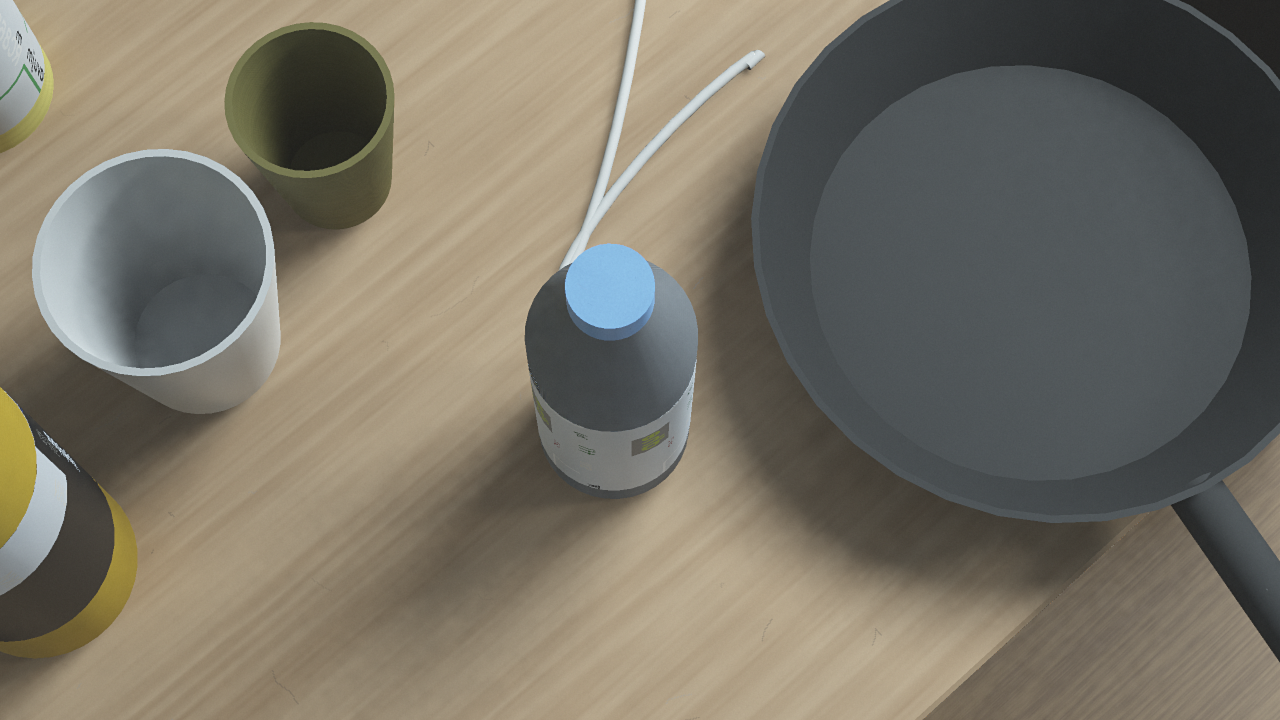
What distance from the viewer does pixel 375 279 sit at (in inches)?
34.59

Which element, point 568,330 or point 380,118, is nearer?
point 568,330

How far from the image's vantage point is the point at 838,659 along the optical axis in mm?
832

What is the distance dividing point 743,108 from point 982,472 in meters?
0.19

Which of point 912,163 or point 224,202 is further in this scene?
point 912,163

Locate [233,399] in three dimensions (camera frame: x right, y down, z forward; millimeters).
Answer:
(-166, 16, 848)

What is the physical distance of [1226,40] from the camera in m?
0.86

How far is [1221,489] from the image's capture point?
0.81 metres

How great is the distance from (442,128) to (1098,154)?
28.2 centimetres

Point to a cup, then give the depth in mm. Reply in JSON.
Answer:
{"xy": [316, 120], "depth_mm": 883}

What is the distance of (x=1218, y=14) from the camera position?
48.79 inches

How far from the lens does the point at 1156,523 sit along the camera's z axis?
5.068 feet

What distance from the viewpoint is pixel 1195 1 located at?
1.25 m

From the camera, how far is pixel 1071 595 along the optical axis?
1.53m

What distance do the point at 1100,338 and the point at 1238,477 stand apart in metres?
0.74

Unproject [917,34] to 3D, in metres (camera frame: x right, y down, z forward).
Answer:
(0.118, -0.138, 0.883)

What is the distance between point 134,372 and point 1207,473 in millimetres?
411
